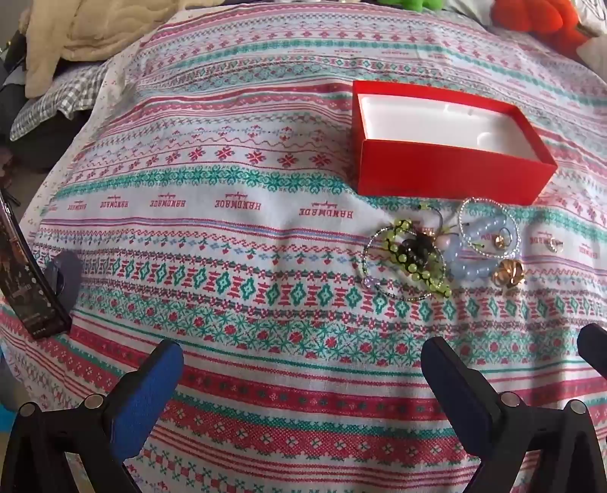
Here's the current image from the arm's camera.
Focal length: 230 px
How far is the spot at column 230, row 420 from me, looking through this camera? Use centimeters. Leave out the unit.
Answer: 14.5
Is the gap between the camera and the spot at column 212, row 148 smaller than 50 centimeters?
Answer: yep
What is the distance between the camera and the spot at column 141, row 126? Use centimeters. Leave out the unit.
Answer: 29.0
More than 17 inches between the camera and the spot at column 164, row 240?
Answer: nope
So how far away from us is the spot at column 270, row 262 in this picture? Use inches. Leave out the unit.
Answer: 8.0
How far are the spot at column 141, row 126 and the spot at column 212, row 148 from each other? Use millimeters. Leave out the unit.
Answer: 151
